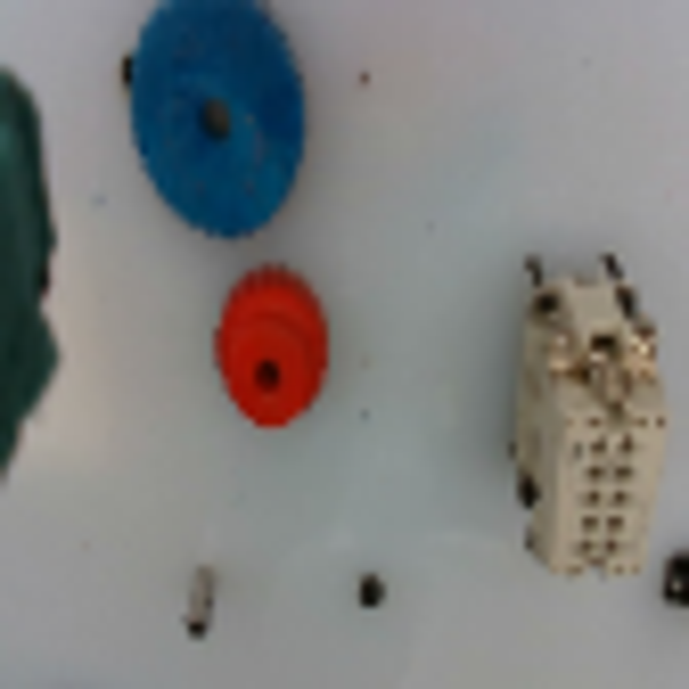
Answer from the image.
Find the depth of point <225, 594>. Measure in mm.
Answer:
Close to 343 mm.
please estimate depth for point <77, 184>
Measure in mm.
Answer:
Around 271 mm.
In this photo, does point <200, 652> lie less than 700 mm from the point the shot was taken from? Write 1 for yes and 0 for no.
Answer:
1
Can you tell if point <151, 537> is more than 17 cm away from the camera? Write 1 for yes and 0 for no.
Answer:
1
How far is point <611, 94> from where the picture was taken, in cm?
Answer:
That's 23.9 cm.
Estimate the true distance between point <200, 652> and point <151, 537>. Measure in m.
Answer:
roughly 0.093 m
